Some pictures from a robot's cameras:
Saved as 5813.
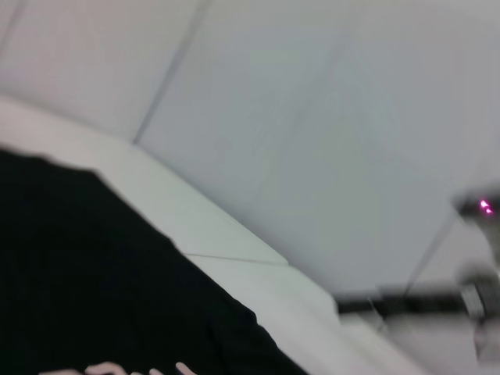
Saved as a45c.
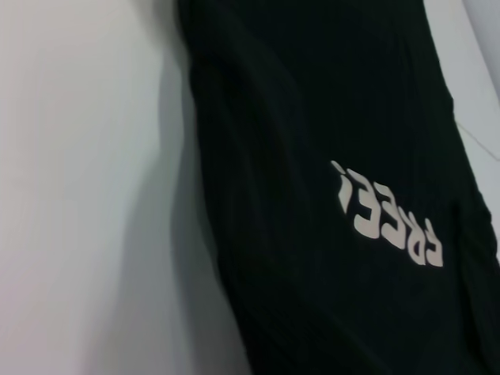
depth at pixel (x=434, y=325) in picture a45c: 0.383 m
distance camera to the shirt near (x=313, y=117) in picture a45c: 0.350 m
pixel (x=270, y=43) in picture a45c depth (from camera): 0.339 m
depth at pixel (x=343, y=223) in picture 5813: 0.966 m
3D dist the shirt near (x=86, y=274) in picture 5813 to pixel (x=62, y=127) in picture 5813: 0.618 m
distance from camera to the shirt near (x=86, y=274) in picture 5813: 0.459 m
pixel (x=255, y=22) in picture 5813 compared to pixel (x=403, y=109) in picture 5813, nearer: Pixel (x=403, y=109) in picture 5813
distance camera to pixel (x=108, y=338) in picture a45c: 0.172 m
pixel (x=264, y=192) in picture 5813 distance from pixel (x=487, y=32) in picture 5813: 0.531 m
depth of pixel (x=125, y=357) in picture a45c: 0.174 m
